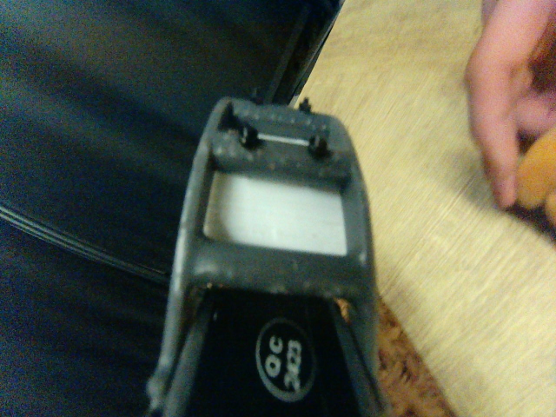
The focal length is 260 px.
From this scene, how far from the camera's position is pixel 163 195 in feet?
2.161

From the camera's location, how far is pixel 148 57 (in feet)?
1.859

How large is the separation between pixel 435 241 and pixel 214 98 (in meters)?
0.576

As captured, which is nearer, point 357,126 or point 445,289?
point 445,289

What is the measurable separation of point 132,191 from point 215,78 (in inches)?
13.95

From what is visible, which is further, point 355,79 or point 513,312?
point 355,79

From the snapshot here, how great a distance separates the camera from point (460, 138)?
0.627 feet

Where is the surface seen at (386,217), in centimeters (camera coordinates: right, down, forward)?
(12.7, 3.0, 22.4)

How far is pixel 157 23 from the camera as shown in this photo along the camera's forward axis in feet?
1.806

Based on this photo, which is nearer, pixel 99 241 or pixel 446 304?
pixel 446 304

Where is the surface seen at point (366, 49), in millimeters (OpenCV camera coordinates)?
(193, -224, 399)

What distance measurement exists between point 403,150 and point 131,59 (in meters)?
0.579

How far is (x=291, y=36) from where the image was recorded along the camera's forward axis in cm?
64.2

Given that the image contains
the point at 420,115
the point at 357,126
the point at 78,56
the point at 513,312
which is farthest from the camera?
the point at 78,56

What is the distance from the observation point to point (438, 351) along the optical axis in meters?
0.145

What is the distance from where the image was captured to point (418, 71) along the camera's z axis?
268 mm

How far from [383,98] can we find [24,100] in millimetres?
679

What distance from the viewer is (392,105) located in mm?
283

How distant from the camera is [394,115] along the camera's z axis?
271 millimetres

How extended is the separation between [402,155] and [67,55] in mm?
651

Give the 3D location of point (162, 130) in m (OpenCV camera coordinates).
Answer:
(-0.216, -0.136, 0.619)

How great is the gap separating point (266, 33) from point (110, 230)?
25.15 inches

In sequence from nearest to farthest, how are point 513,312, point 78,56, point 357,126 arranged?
point 513,312
point 357,126
point 78,56
